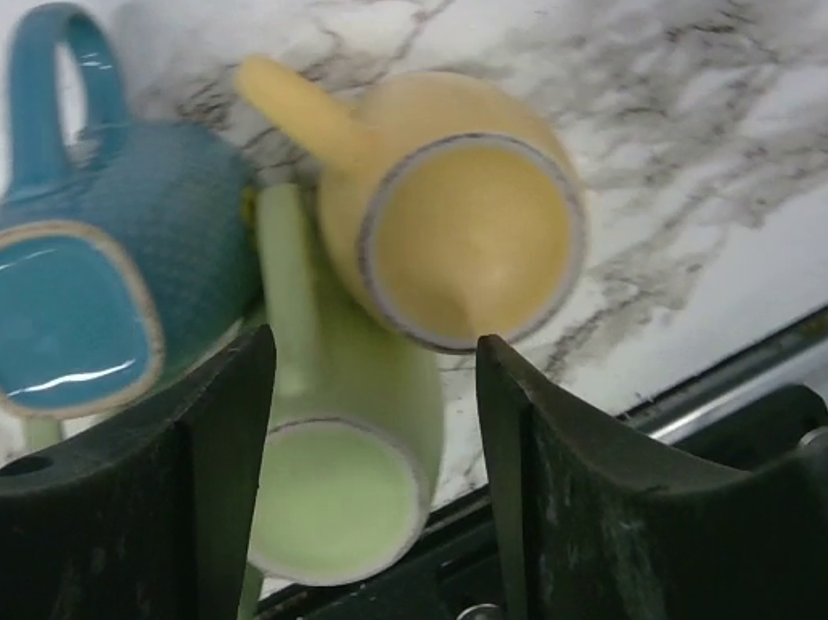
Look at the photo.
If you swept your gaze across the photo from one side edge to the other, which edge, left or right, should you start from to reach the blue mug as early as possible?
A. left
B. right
A
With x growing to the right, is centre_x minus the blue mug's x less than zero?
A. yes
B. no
B
